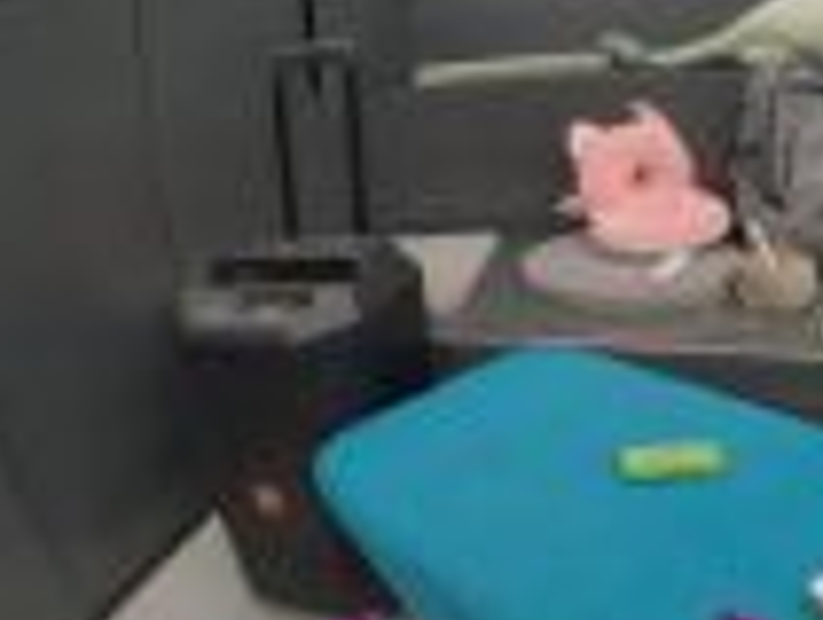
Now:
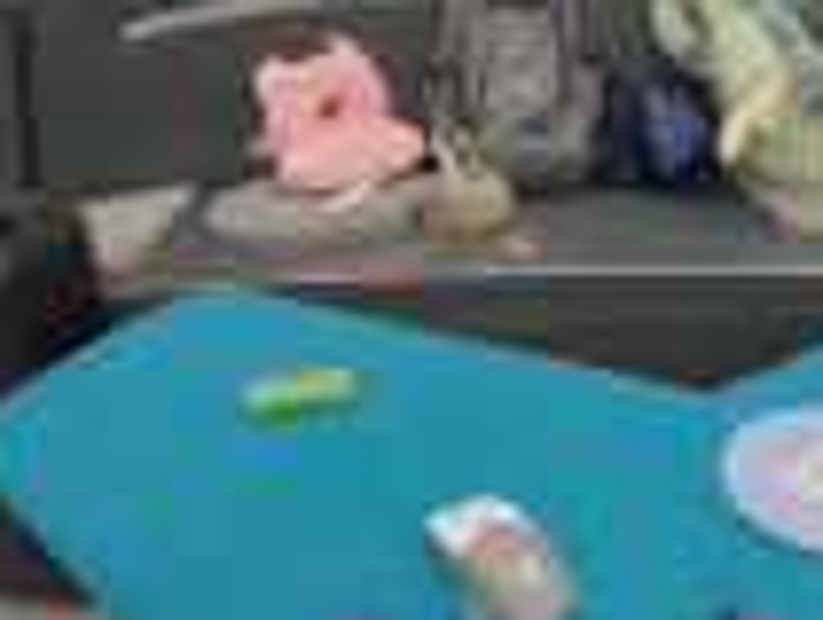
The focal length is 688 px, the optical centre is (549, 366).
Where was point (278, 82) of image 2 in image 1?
[590, 145]
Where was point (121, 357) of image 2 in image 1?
[475, 406]
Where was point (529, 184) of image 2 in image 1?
out of view
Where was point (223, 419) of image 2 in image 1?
[598, 479]
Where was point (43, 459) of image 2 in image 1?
[416, 499]
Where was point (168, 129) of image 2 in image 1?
[468, 177]
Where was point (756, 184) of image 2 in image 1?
out of view
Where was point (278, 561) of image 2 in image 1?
[680, 611]
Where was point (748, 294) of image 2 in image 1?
out of view
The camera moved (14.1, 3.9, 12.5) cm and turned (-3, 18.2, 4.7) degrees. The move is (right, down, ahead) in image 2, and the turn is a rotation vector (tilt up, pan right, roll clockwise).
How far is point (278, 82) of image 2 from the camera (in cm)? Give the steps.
Match in image 1: (590, 145)
Lens distortion: too large to triangulate
Estimated depth ≈ 116.8 cm
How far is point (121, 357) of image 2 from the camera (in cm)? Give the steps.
Match in image 1: (475, 406)
Lens distortion: too large to triangulate
Estimated depth ≈ 71.1 cm
